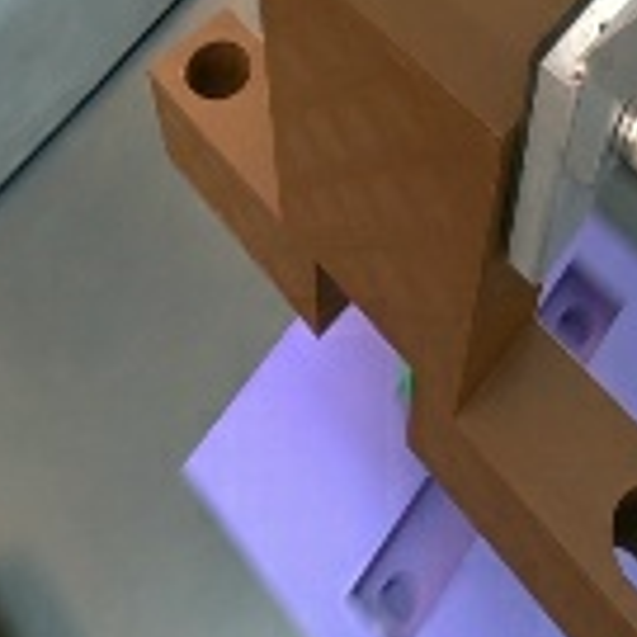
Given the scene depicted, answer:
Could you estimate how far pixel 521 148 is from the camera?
0.116 m

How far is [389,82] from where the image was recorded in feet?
0.409

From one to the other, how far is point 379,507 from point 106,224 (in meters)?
0.251

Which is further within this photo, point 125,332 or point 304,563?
point 125,332

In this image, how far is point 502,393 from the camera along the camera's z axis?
0.172 meters

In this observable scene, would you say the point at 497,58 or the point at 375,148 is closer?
the point at 497,58

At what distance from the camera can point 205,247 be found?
0.494 meters

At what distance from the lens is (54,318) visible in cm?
49.4

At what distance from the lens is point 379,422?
38.7cm

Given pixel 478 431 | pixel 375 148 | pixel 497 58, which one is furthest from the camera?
pixel 478 431

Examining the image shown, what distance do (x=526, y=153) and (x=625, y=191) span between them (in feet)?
1.277

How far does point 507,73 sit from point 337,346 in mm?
292

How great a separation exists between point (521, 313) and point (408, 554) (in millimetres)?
235

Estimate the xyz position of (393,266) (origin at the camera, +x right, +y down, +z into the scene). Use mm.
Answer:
(16, -8, 154)

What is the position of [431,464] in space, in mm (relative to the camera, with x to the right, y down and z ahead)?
(29, 28, 189)

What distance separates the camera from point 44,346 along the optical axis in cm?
48.9

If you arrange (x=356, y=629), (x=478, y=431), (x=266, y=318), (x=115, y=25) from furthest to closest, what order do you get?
1. (x=115, y=25)
2. (x=266, y=318)
3. (x=356, y=629)
4. (x=478, y=431)

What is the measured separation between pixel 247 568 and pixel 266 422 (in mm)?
75

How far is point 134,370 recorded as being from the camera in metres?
0.475

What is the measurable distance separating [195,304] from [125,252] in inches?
2.35

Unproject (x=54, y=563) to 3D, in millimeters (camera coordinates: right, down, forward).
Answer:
(-153, 107, 447)

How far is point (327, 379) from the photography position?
398 millimetres

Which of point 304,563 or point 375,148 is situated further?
point 304,563
